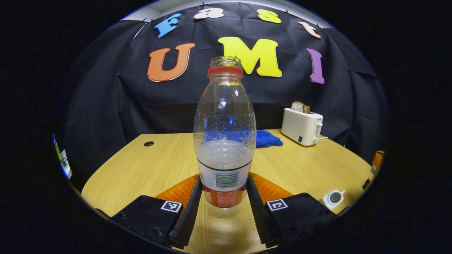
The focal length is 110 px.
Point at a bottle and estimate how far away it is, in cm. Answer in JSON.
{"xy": [225, 120], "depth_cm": 8.6}
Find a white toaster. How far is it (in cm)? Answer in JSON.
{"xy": [302, 124], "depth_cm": 37.9}
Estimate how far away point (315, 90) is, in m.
0.535
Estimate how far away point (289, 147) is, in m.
0.397
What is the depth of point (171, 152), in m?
0.375
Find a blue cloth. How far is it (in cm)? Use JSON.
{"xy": [267, 140], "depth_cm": 41.3}
